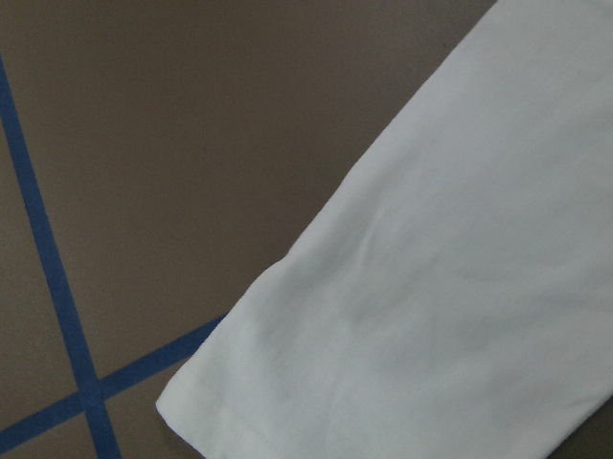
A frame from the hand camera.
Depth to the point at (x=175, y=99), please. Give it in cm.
It's about 24.8 centimeters away.
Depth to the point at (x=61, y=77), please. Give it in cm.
It's about 26.4 centimeters away.
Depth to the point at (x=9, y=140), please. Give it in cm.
It's about 25.4 centimeters away.
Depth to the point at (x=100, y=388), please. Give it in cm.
It's about 20.1 centimeters away.
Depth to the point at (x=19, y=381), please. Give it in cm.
It's about 20.7 centimeters away.
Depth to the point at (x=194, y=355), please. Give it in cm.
It's about 20.0 centimeters away.
